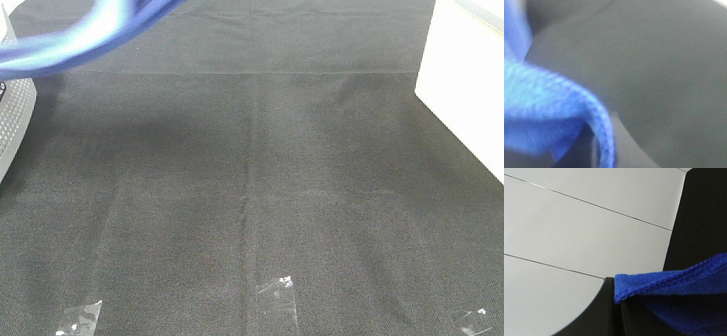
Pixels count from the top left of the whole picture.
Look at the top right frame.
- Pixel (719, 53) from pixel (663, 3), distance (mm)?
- Around 224 mm.
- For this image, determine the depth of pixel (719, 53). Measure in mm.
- Around 709 mm.
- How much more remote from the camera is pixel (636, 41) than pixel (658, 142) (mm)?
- Around 134 mm.
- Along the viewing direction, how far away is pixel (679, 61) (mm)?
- Around 674 mm.
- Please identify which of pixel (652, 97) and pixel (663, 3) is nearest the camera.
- Pixel (652, 97).
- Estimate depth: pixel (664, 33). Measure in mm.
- Around 713 mm.
